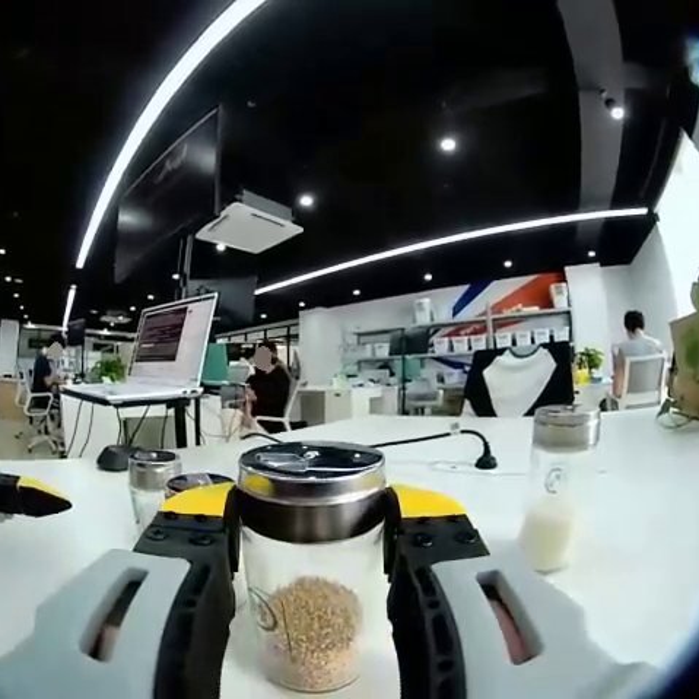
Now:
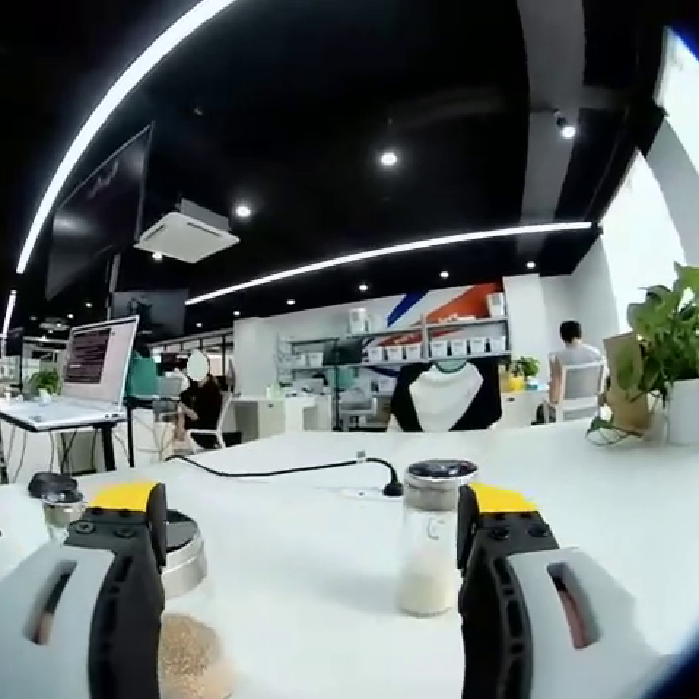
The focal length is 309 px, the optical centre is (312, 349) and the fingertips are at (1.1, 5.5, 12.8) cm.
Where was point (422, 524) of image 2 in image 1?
[543, 475]
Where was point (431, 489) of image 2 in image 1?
[561, 425]
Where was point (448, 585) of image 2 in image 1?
[567, 541]
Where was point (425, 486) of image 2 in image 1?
[555, 421]
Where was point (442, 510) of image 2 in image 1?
[571, 445]
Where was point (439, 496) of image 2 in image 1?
[569, 431]
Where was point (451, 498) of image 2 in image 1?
[580, 433]
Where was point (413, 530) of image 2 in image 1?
[539, 479]
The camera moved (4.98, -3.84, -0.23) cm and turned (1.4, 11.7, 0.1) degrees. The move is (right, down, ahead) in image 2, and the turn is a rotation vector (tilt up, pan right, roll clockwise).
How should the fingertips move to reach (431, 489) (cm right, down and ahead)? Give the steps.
Match in image 1: (561, 425)
Lens distortion: large, but it mostly cancels out here
Without the rotation = (561, 425) rotated by (-1.4, -11.7, -0.1) degrees = (472, 423)
Shift in y = 423 - 489 = -66 px
Pixels from centre = 423 - 349 = 74 px
Depth = (focal length * move down - pixels from centre * move ahead) / shift = (309 * (-3.84) - 74 * (-0.23)) / (-66) = (-1186.56 - (-17.02)) / (-66) = -1169.54 / (-66) = 17.7 cm
Right of the camera ~ 7.8 cm
Down from the camera ~ 9.2 cm
From the fingertips = (right, down, depth) - fingertips = (7.8, 9.2, 17.7) - (1.1, 5.5, 12.8) = (6.7, 3.7, 4.9) cm
Between the fingers? no
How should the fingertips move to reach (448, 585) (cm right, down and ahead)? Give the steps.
Match in image 1: (567, 541)
Lens distortion: too large to triangulate
Depth ~ 15.6 cm
Right of the camera ~ 9.8 cm
Down from the camera ~ 17.0 cm
From the fingertips = (right, down, depth) - fingertips = (9.8, 17.0, 15.6) - (1.1, 5.5, 12.8) = (8.7, 11.5, 2.8) cm
Between the fingers? no
